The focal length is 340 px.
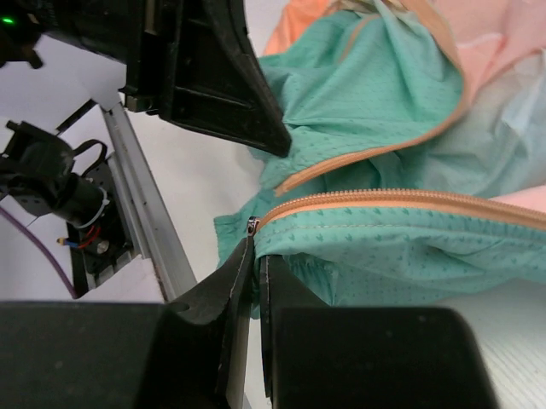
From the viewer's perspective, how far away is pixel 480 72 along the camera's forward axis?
28.9cm

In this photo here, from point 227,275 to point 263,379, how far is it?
0.039 meters

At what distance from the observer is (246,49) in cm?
21.1

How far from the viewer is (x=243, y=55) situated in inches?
8.05

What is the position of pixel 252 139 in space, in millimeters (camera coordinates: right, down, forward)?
(-14, -47, 221)

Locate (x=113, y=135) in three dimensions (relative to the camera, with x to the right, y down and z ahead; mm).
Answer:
(-290, -135, 605)

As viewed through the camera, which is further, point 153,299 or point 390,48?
point 153,299

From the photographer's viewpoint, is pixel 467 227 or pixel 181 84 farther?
pixel 181 84

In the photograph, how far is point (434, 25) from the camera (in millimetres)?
293

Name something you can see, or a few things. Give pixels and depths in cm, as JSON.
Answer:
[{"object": "metal rail", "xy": [140, 213], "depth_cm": 46.4}, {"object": "teal hem", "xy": [384, 247], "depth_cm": 13.1}]

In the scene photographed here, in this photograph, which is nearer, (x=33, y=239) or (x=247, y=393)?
(x=247, y=393)

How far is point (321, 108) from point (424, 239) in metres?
0.183

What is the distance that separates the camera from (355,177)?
0.897ft

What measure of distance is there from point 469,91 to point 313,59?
14.3cm

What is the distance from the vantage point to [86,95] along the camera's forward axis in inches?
26.49

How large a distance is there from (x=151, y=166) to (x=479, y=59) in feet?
1.383

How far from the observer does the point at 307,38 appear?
0.342 m

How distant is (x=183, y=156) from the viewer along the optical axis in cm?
47.5
